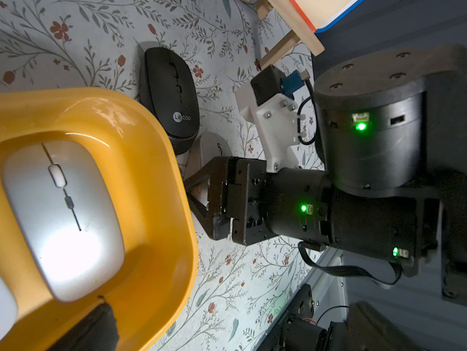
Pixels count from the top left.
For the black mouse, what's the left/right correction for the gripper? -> 2.1 inches left
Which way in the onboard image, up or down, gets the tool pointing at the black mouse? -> Up
